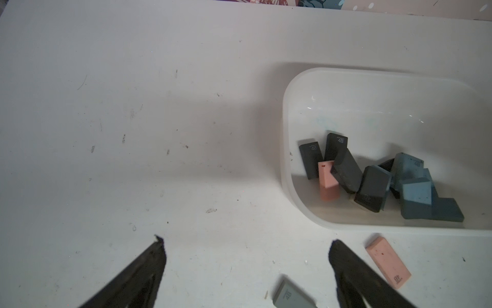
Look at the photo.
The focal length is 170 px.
**Question:** If you subtract the horizontal image position of the grey eraser at <289, 297> from that of the pink eraser at <395, 272>, measured from the left edge, is the result positive?
**Answer:** yes

**Question:** Cropping away the upper part of the picture bit by bit, which of the black eraser at <310, 150> or the pink eraser at <395, 272> is the last to remain?
**Answer:** the pink eraser

**Question:** If the gripper is at the image centre, which way, left or right, must it move in the image to get away from the pink eraser at <395, 272>?
**Answer:** left

**Question:** If you pan a magnifier downward starting at the photo's top edge, which of the black eraser at <310, 150> or the pink eraser at <395, 272> does it pass over first?
**Answer:** the black eraser

